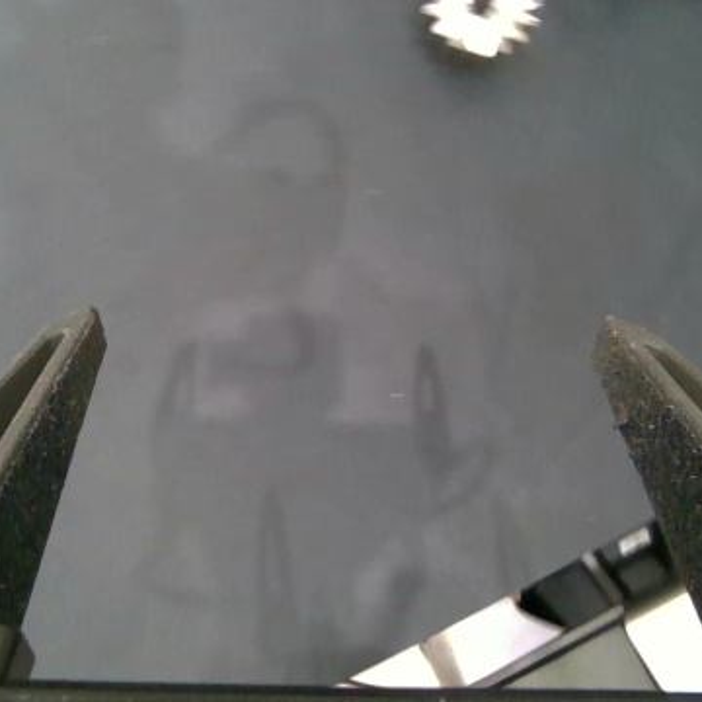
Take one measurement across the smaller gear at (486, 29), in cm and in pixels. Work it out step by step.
Physical size: about 3.9 cm
Endpoints: (431, 29), (525, 29)
Apparent size = 525 - 431 = 94 px
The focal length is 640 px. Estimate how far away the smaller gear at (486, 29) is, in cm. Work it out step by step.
Depth = focal length * physical size / apparent size = 640 * 3.9 / 94 = 26.6 cm
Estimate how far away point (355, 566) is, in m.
0.296
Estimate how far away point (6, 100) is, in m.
0.270
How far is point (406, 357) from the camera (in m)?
0.290
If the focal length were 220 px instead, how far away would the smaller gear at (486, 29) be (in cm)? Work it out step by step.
Depth = focal length * physical size / apparent size = 220 * 3.9 / 94 = 9.1 cm
